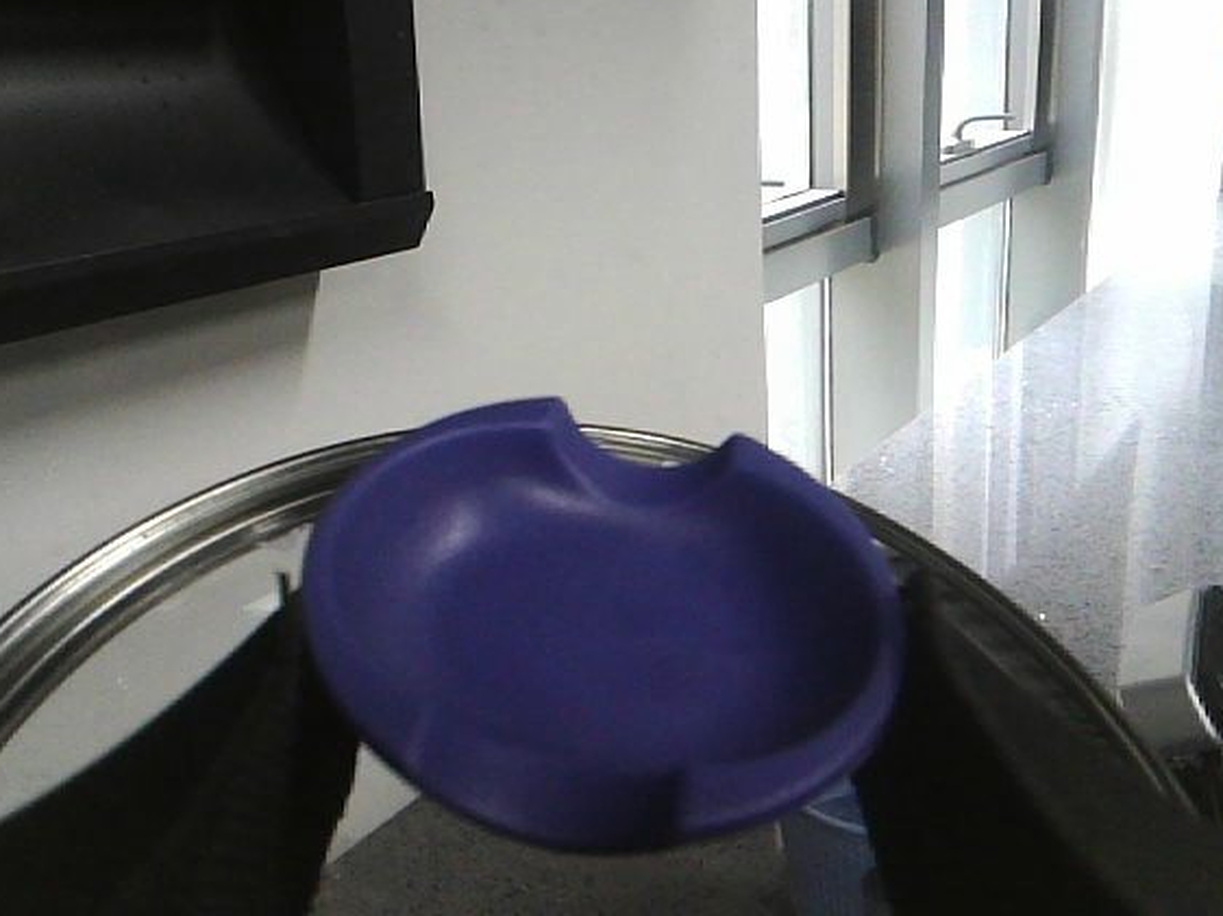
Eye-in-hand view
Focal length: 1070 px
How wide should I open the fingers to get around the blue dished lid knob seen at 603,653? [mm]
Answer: 58 millimetres or so.
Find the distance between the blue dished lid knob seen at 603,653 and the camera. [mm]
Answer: 109 millimetres, roughly.
